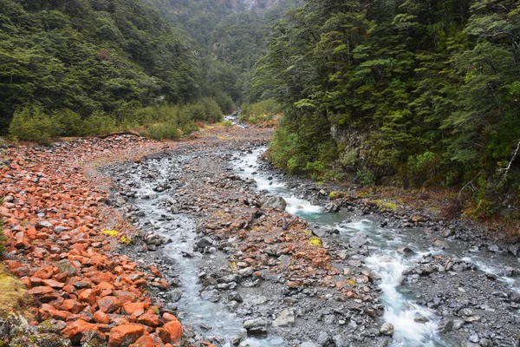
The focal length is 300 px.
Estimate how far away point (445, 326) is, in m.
6.012
